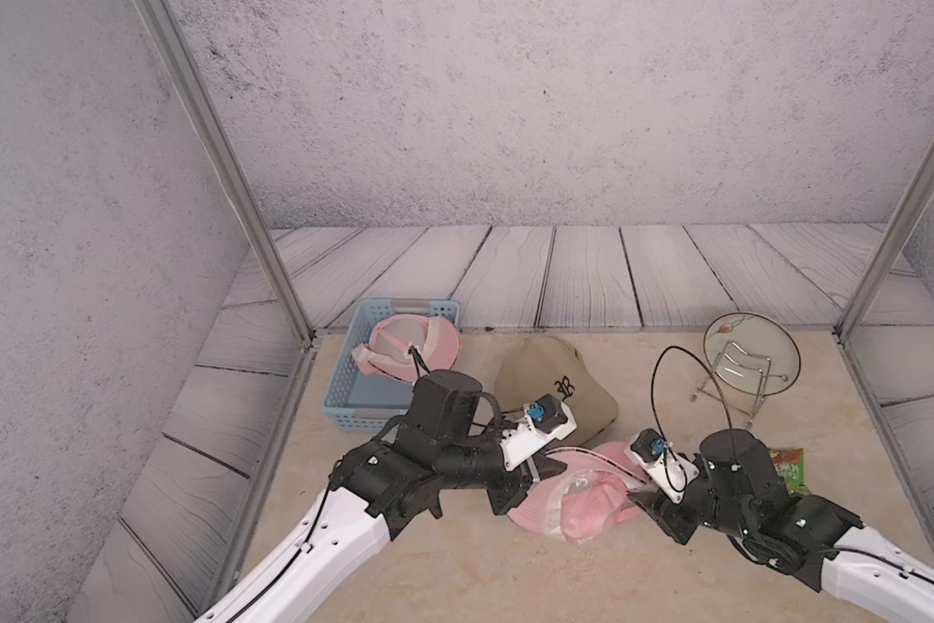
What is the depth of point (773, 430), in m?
1.068
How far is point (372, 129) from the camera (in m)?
0.939
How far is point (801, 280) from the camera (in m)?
1.177
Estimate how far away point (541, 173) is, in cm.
100.0
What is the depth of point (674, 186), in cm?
102.0
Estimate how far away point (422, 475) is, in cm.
53.1
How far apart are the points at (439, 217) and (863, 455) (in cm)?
88.9
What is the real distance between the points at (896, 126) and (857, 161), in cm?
7.3
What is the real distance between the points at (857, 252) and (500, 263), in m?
0.703
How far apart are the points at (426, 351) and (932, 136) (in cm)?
95.1
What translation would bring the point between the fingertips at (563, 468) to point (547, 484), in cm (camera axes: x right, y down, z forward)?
-2.1, 1.9, -1.1
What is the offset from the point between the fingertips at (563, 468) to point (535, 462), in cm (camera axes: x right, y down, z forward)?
-3.5, -1.8, -7.0
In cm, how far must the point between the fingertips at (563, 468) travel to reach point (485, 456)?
12.9
